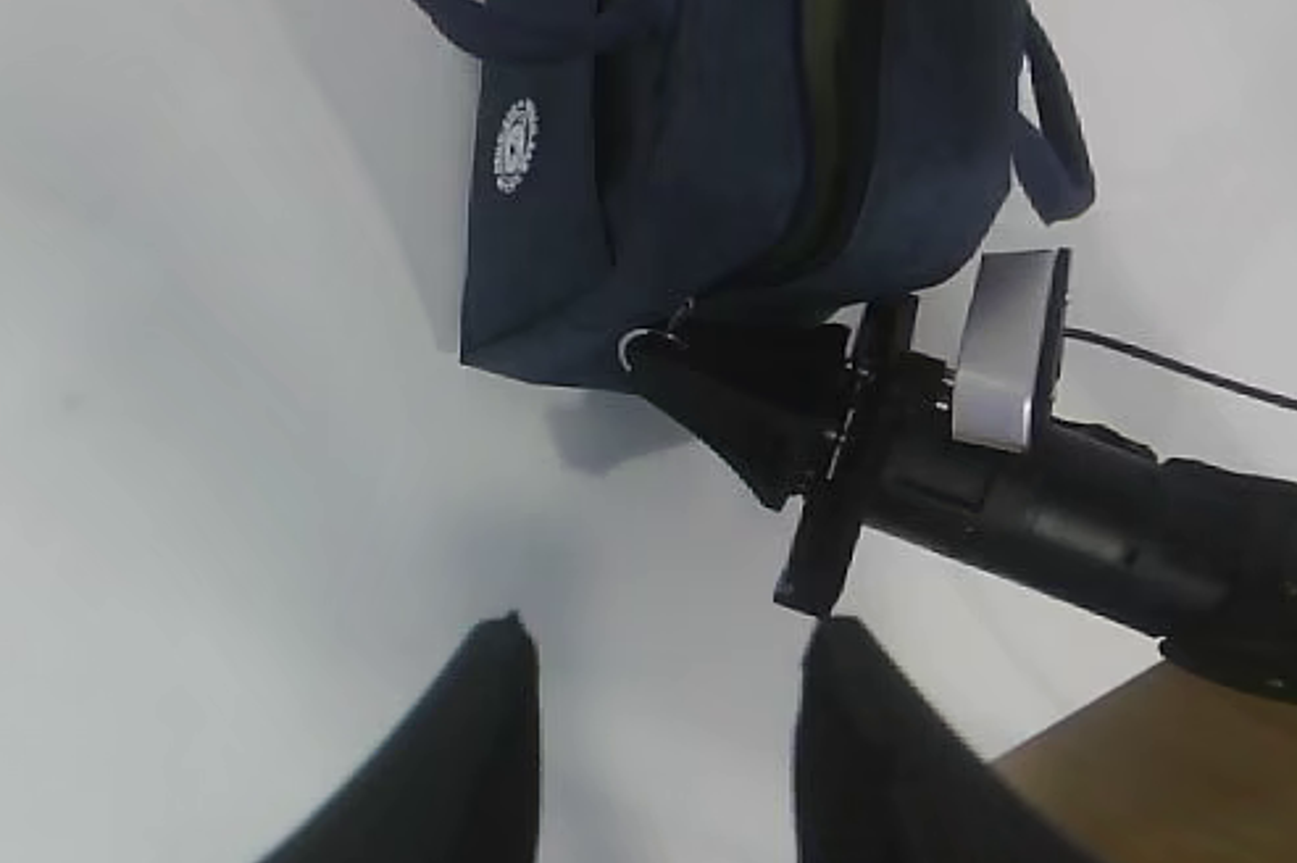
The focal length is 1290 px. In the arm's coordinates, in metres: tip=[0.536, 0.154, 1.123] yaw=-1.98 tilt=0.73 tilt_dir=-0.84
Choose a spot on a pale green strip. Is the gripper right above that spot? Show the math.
Pale green strip: pixel (819, 74)
Where the gripper would land: (280, 731)
Offset right in the picture ≈ 0.087 m
Offset up in the picture ≈ 0.149 m
Picture right, in the arm's axes = (cos(yaw), sin(yaw)) = (cos(-1.98), sin(-1.98)) = (-0.398, -0.917)
Picture up, in the arm's axes = (-sin(yaw), cos(yaw)) = (0.917, -0.398)
Move = offset right × picture right + offset up × picture up = 0.087 × (-0.398, -0.917) + 0.149 × (0.917, -0.398) = (0.102, -0.139) m
New position = tip + move = (0.536, 0.154) + (0.102, -0.139) = (0.638, 0.015) m
Distance to move = √(0.102² + (-0.139)²) = 0.172 m
Lined up (within 0.02 m)? 0.172 ≥ 0.02, so no
